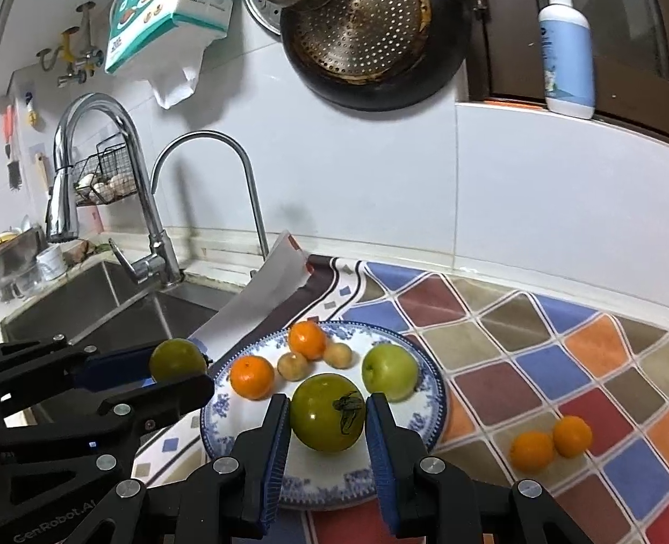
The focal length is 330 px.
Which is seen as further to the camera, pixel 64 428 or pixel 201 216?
pixel 201 216

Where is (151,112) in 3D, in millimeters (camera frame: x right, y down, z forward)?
(-370, -343, 552)

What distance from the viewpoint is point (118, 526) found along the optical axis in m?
0.043

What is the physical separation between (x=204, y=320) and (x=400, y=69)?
0.420 meters

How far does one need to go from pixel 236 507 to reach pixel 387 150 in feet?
1.268

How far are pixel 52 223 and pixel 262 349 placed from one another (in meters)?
0.302

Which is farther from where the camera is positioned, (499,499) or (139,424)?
(139,424)

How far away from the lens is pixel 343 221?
45.6cm

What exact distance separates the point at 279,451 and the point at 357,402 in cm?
3.5

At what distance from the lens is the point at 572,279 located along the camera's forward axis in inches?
12.58

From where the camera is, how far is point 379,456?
8.5 cm

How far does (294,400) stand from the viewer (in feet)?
0.376

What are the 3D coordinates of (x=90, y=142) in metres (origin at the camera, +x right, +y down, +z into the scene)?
(-0.712, -0.413, 0.734)

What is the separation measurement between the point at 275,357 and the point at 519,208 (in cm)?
31.4

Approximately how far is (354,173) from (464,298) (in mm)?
206

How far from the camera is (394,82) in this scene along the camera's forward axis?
0.304 m

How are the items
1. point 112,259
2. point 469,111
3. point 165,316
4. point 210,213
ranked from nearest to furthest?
point 469,111, point 165,316, point 210,213, point 112,259

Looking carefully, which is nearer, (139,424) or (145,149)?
(139,424)

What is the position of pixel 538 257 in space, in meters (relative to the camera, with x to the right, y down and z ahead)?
(0.238, -0.024, 0.335)

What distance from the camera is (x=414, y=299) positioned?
0.406 meters

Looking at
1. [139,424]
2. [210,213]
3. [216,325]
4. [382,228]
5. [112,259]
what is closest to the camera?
[139,424]

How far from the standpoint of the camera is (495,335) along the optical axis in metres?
0.338

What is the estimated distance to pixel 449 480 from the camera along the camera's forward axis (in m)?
0.066
